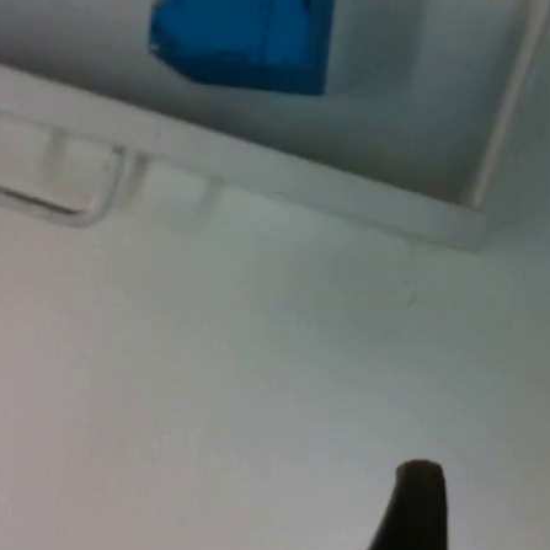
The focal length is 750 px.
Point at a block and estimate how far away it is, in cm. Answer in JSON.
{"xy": [240, 41], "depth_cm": 24.1}
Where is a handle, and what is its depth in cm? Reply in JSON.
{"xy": [80, 218], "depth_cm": 29.7}
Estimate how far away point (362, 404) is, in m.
0.297
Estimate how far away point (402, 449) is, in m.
0.297
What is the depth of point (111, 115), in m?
0.277
